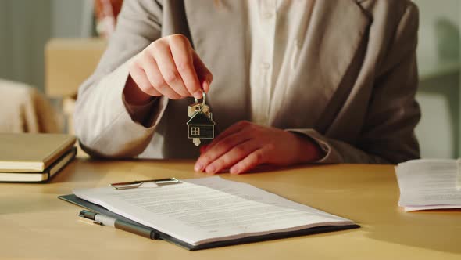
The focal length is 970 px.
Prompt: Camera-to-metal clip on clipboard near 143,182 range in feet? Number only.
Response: 4.6

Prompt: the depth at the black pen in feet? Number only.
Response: 3.9

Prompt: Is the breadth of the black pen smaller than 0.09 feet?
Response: Yes

